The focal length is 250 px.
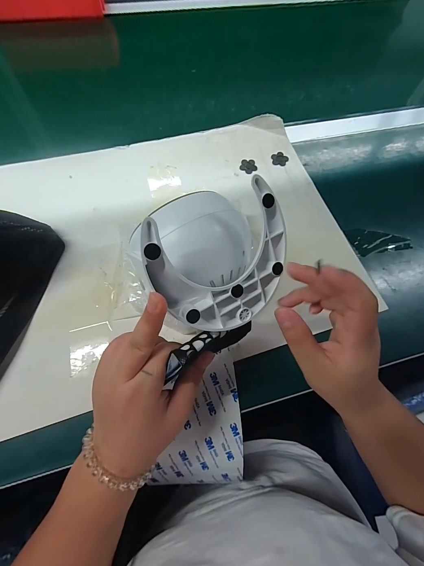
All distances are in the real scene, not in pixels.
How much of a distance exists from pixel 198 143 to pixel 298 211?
0.186 m

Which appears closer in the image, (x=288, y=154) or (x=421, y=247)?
(x=421, y=247)

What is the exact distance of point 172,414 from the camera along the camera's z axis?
0.194m

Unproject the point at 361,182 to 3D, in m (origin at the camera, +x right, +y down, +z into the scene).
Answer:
(0.226, -0.152, 0.384)

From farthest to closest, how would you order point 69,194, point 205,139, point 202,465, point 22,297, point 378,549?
1. point 205,139
2. point 69,194
3. point 22,297
4. point 202,465
5. point 378,549

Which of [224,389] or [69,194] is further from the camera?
[69,194]

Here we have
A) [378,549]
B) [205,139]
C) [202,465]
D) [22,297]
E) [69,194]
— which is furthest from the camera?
[205,139]

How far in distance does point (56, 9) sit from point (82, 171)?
0.425m

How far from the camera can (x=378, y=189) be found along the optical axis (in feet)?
1.259

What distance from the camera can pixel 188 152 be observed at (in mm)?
386

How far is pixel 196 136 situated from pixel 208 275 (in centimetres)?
29.1

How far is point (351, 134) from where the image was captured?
0.426 metres

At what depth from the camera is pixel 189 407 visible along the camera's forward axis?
20.2 cm

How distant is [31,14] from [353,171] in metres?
0.682

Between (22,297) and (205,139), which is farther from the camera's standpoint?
(205,139)

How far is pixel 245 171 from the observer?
381mm

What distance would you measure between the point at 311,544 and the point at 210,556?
0.255ft

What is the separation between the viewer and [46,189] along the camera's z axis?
0.344 meters

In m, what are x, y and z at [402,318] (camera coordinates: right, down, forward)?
(0.229, 0.043, 0.305)

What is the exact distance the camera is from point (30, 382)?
257 mm

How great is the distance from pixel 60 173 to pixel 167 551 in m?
0.438

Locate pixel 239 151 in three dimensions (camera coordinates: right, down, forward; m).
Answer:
(0.043, -0.204, 0.394)

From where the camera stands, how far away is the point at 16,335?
0.873ft
